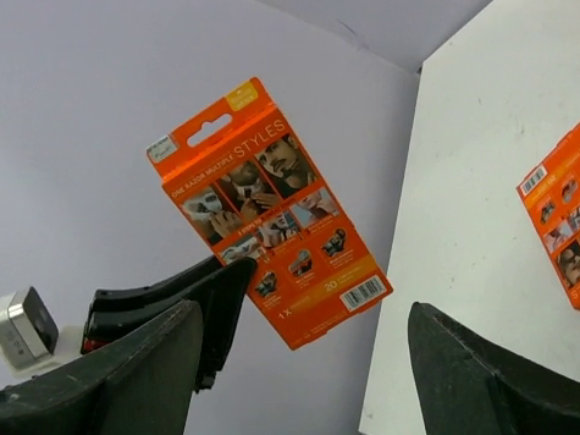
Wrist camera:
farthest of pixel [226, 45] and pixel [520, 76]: pixel [226, 45]
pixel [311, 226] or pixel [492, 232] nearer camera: pixel [311, 226]
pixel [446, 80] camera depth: 84.0 centimeters
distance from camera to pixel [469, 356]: 9.3 centimeters
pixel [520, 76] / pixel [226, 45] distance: 49.0 centimeters
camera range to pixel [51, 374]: 8.8 centimeters
